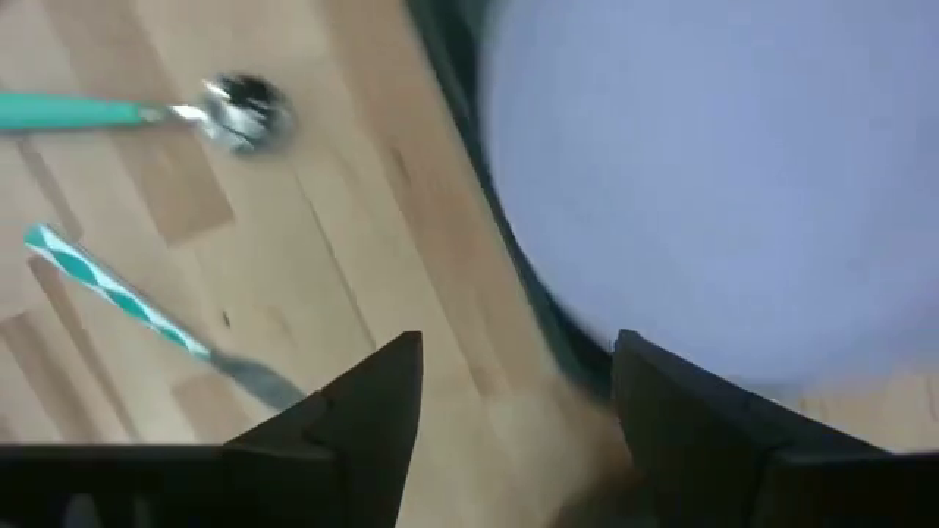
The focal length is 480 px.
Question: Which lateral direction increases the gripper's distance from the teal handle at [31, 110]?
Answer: right

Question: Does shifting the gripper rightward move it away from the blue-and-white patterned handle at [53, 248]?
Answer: yes

